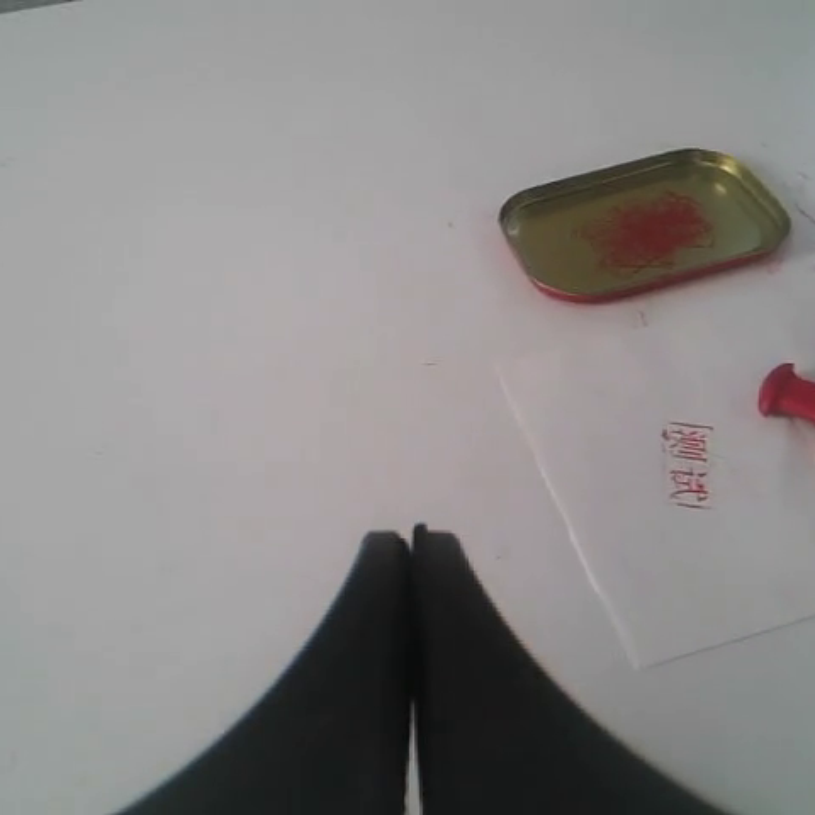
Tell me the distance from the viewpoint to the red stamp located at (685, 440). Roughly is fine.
Its depth is about 33 cm.
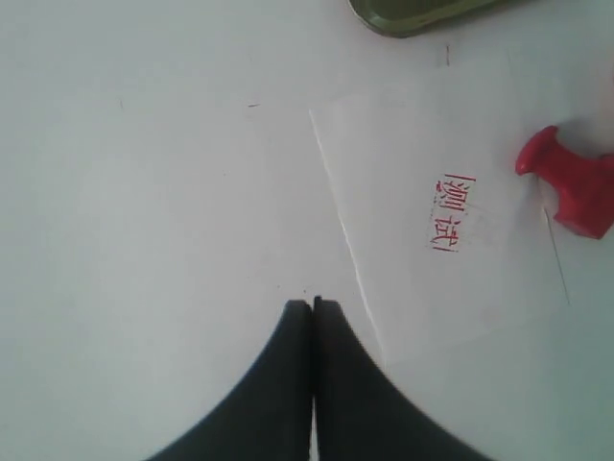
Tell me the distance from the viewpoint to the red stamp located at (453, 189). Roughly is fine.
Its depth is about 25 cm.
